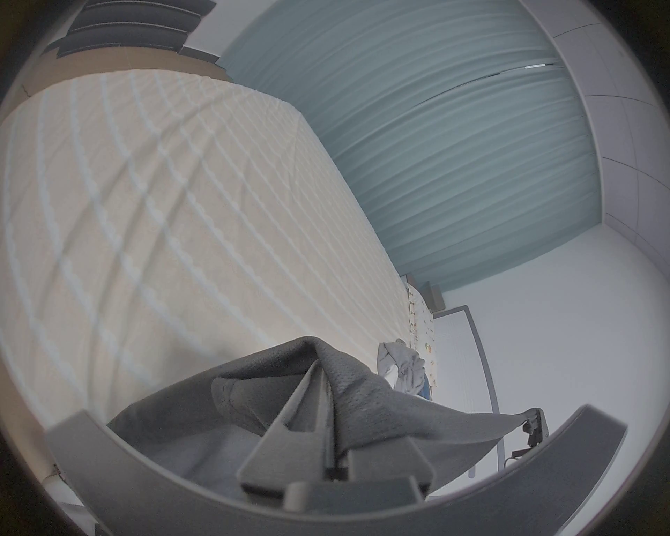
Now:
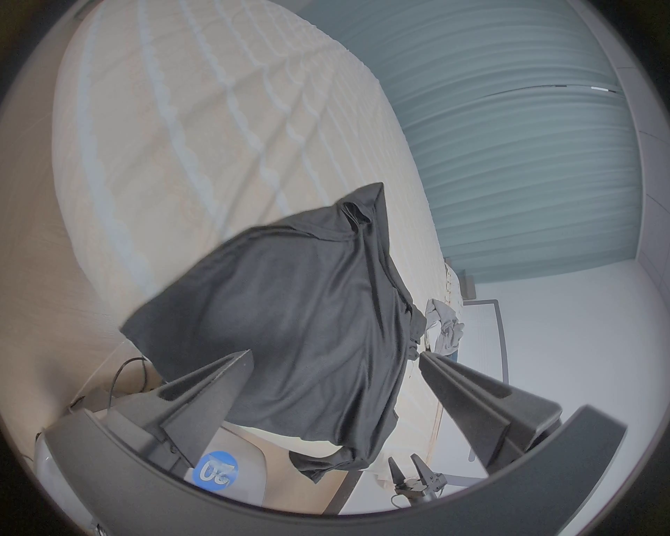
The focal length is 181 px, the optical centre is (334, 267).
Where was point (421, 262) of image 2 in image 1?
[362, 309]
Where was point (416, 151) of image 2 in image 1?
[355, 177]
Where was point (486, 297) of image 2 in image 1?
[456, 304]
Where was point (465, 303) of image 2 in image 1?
[435, 315]
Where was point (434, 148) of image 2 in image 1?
[372, 170]
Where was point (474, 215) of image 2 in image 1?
[424, 228]
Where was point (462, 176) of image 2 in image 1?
[405, 192]
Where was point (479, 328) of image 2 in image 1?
[454, 339]
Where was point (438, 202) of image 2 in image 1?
[387, 223]
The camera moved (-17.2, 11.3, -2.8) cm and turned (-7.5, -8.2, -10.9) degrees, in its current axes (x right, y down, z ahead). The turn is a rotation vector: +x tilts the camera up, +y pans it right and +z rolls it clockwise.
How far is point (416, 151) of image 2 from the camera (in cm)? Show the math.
In image 1: (355, 177)
Lens distortion: too large to triangulate
Depth ≈ 126.9 cm
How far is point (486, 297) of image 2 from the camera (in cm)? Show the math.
In image 1: (456, 304)
Lens distortion: too large to triangulate
Depth ≈ 142.9 cm
